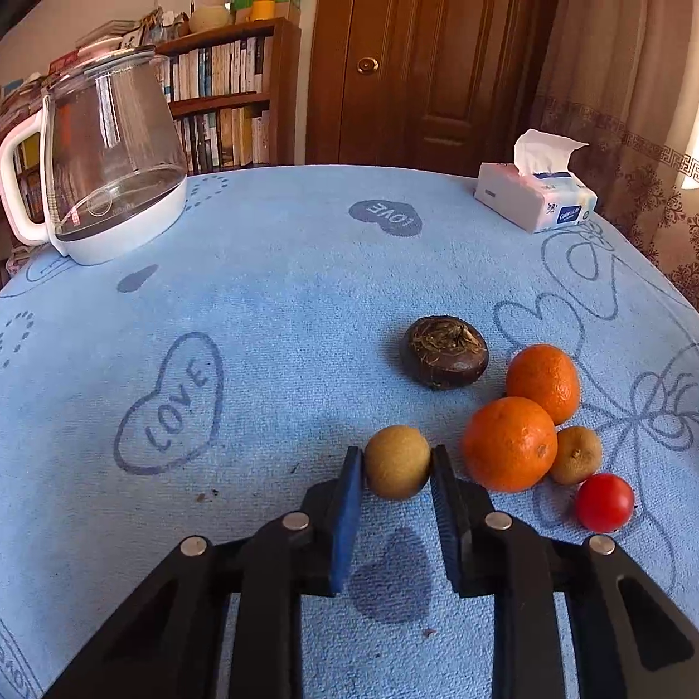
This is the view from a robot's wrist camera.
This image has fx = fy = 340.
- If I poke the right side of the tissue pack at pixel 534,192, as seen in the image, does it move closer to the yellow-brown round fruit at pixel 398,451? Answer in JSON.
- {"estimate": "yes"}
- From the camera's spot, on which side of the tissue pack should I tell someone to look for the yellow-brown round fruit at pixel 398,451, right or left? Answer in JSON.
- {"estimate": "left"}
- In the OpenGL convention, where the camera looks down the negative z axis, which object has a z value nearer to zero, the tissue pack or the yellow-brown round fruit at pixel 398,451? Answer in JSON.
- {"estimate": "the yellow-brown round fruit"}
- If the rule is 'grab the red tomato at pixel 606,501 unless it is farther from the camera than the tissue pack', should the red tomato at pixel 606,501 be grabbed? Answer in JSON.
- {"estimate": "yes"}
